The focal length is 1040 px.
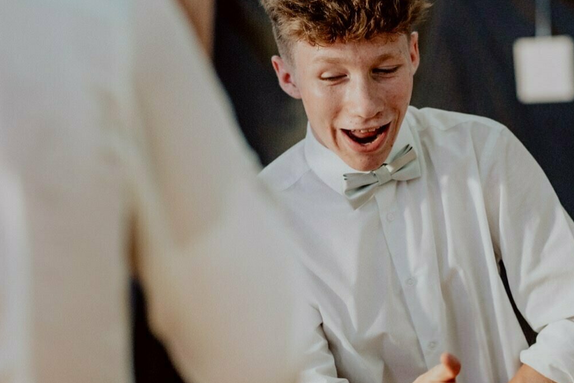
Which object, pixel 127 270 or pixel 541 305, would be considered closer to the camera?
pixel 127 270

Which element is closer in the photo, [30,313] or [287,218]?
[30,313]

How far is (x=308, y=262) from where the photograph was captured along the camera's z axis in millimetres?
1911

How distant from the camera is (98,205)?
94 centimetres

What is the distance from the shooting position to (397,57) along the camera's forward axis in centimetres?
190

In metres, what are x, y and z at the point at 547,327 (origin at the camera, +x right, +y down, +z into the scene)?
(0.45, 0.24, 1.79)

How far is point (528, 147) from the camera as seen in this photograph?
137 inches

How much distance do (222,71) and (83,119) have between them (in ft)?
11.7

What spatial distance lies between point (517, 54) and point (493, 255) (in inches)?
69.8

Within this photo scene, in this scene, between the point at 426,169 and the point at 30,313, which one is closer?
the point at 30,313

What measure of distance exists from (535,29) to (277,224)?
2643 millimetres

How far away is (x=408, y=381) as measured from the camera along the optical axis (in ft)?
6.10

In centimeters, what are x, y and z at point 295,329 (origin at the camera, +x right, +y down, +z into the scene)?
(1, 14, 103)

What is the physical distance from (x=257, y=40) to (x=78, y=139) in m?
3.44

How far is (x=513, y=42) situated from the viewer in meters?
3.50

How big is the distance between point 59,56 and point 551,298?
3.79 feet

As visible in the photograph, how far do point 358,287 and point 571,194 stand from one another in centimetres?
179

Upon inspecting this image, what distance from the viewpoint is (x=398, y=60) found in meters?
1.90

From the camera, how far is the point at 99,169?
3.07 ft

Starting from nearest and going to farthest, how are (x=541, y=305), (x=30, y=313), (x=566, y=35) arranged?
(x=30, y=313) < (x=541, y=305) < (x=566, y=35)

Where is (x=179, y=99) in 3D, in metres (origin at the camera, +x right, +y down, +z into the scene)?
(-0.10, -0.08, 0.97)

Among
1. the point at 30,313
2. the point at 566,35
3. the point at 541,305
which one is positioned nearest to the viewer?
the point at 30,313

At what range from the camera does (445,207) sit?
73.9 inches
